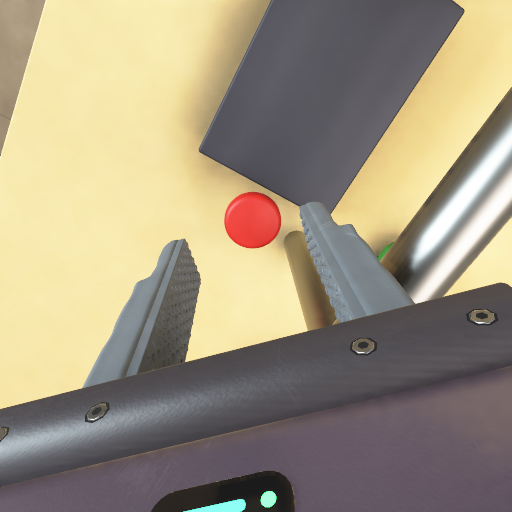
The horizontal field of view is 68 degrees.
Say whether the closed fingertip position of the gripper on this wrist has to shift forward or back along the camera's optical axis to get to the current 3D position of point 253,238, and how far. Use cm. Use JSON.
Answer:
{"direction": "forward", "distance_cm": 8.2}

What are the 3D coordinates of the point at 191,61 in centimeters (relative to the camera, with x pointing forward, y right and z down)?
(29.0, -4.9, -14.7)

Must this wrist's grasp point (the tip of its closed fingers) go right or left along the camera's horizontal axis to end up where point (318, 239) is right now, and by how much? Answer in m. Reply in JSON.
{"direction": "right", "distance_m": 0.027}

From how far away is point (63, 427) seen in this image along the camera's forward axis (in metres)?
0.07

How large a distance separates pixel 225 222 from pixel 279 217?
0.123 ft

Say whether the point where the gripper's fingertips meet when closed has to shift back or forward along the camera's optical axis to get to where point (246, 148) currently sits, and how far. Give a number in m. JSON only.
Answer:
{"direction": "forward", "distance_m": 0.084}

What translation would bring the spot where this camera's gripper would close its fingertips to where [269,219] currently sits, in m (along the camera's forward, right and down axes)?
(0.077, 0.013, -0.019)

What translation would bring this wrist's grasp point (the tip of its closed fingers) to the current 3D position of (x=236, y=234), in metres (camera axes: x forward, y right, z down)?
(0.080, -0.010, -0.009)

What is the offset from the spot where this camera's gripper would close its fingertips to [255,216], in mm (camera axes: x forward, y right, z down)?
(76, 3, -21)

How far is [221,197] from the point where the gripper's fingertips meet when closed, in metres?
0.16

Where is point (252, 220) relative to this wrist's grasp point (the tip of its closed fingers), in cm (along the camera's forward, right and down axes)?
(7.7, 0.1, -1.9)

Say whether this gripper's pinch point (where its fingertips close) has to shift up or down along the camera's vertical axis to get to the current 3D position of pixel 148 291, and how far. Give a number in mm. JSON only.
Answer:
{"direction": "down", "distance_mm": 19}

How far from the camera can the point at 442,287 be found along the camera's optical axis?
16.6cm

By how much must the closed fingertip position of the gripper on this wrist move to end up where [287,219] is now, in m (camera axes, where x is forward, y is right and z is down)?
(0.160, 0.032, -0.027)

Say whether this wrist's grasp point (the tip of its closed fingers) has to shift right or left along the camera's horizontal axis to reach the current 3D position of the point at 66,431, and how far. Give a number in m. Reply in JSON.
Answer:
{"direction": "left", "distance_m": 0.030}

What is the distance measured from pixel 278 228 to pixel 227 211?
0.04 meters

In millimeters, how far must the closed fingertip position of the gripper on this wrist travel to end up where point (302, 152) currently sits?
116

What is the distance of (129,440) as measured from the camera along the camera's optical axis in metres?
0.06

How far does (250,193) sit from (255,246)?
3.8 centimetres

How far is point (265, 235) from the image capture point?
0.27 m
